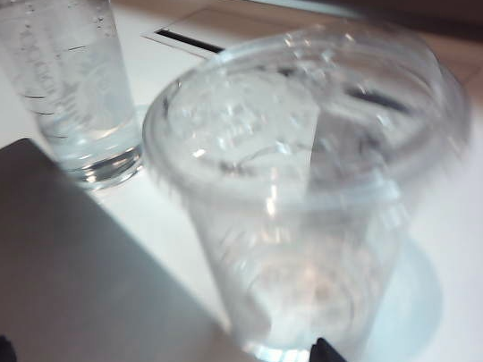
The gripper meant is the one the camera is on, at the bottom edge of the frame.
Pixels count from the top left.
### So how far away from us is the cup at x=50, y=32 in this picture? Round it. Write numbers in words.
nine inches

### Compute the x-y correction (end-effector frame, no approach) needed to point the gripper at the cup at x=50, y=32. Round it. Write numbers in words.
left by three inches and up by two inches

